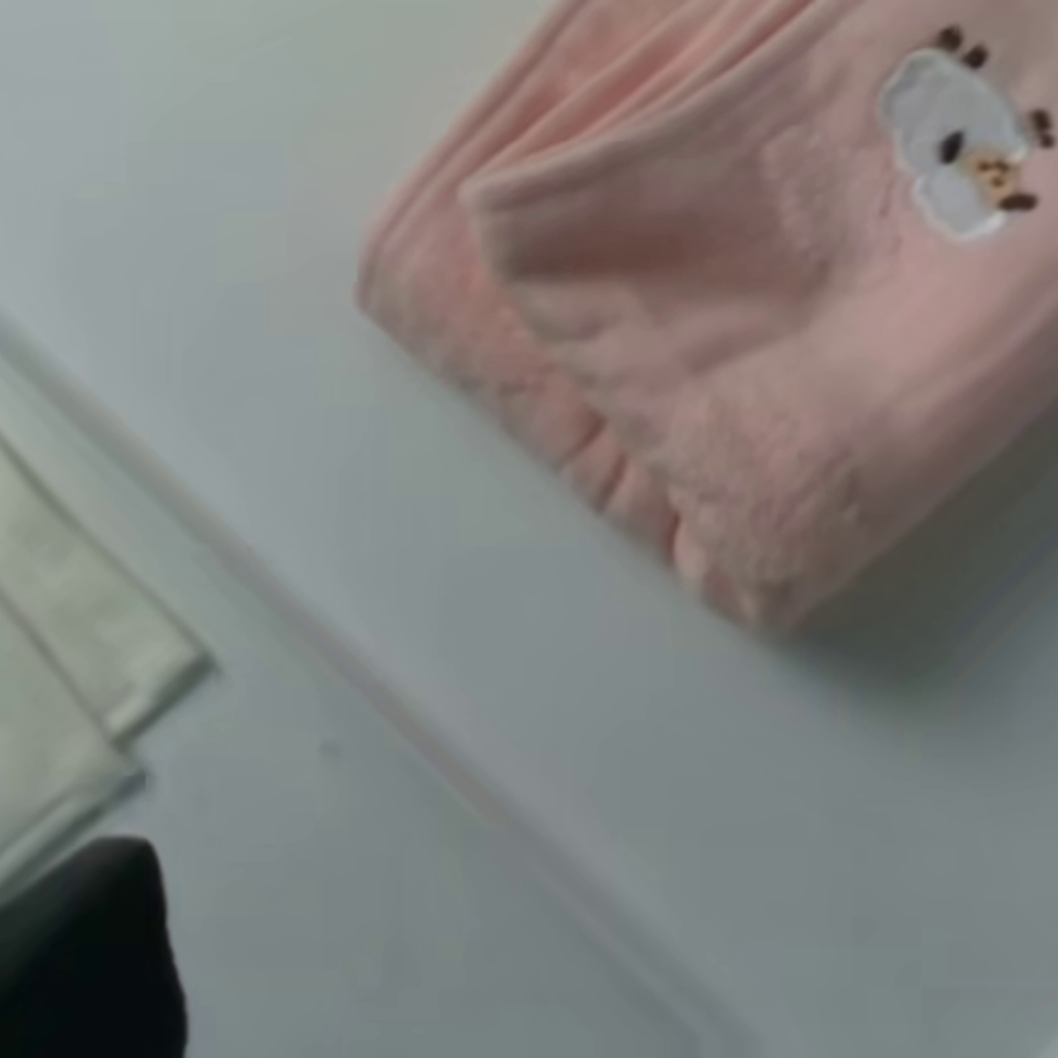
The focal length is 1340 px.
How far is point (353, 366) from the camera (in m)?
0.32
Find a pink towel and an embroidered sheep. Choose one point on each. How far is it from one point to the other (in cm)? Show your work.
Pink towel: at (763, 258), depth ≈ 26.3 cm
Embroidered sheep: at (964, 142), depth ≈ 25.9 cm
Gap across the image ≈ 4.4 cm
Depth gap = 26.3 - 25.9 = 0.4 cm
Straight-line distance = √(gap across the image² + depth gap²) = √(4.4² + 0.4²) = 4.4 cm
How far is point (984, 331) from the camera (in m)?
0.25
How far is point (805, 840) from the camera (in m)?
0.32
